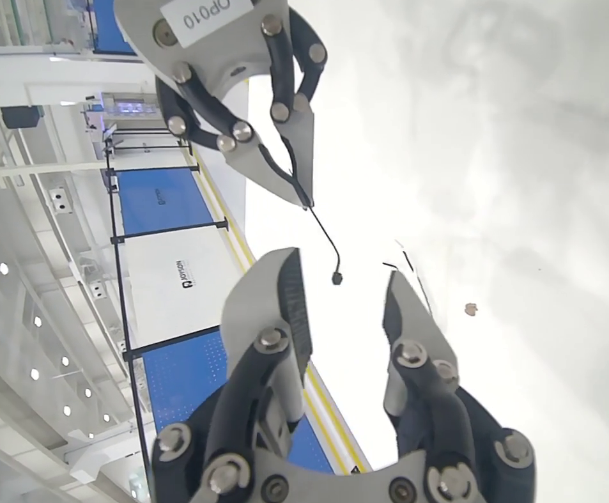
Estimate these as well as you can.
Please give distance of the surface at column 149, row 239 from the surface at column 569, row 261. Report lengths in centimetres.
Approximately 336.9 centimeters

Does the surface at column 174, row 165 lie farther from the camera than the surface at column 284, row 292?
Yes

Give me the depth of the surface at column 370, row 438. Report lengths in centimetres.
Approximately 41.4 centimeters

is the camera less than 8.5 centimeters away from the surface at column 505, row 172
No

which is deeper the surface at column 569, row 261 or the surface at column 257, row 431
The surface at column 569, row 261

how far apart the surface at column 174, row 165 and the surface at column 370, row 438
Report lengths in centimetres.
Approximately 446.3 centimeters

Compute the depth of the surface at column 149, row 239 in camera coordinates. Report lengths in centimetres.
Approximately 310.2 centimeters

